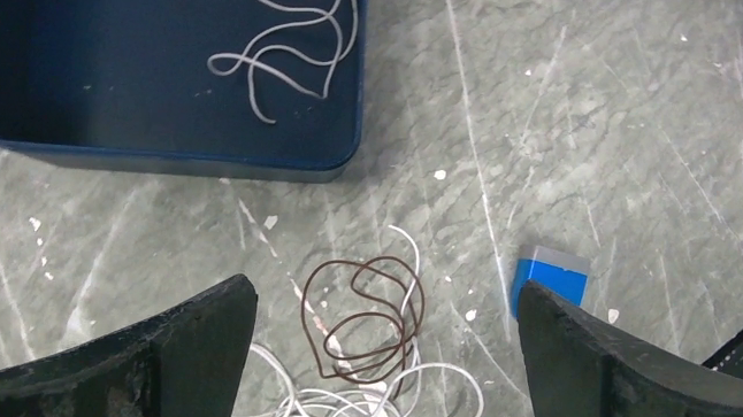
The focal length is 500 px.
the blue block left-right relation to gripper ... right
the blue block along-axis offset from the gripper tips ... 101mm
